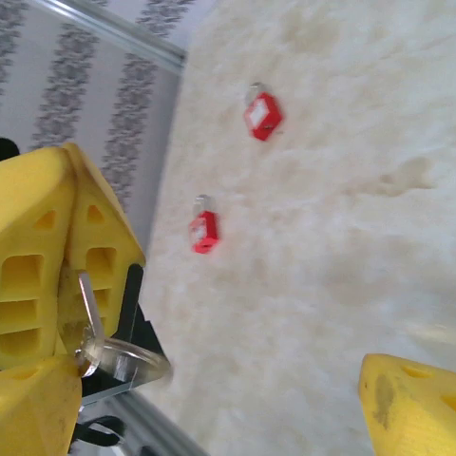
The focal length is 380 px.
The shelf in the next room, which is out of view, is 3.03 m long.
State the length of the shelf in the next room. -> 3.03 m
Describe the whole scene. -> Two small red objects with metallic tops, resembling padlocks, sit on a pale, mottled surface. Yellow gripper fingers show at the left and lower right edges, with a shiny metal piece beside the left one. A grey patterned area lies beyond the surface at the upper left.
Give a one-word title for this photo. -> Gripper
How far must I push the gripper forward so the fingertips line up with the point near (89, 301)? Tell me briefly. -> Something like 1.6 cm.
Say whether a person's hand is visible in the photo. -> No, none is visible.
